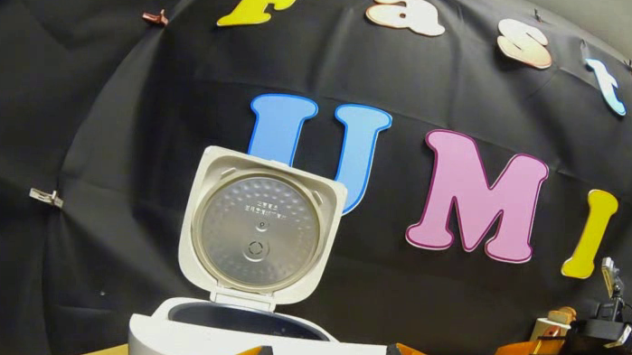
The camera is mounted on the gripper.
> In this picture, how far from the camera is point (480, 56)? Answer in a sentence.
The distance from the camera to point (480, 56) is 648 millimetres.
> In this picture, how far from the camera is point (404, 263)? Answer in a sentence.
The distance from the camera to point (404, 263) is 598 millimetres.
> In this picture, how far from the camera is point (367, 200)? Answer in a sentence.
The distance from the camera to point (367, 200) is 624 millimetres.
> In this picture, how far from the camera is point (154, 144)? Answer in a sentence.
The distance from the camera to point (154, 144) is 696 millimetres.
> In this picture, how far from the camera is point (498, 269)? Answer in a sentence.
The distance from the camera to point (498, 269) is 568 millimetres.
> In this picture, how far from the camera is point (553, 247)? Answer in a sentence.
The distance from the camera to point (553, 247) is 552 millimetres.
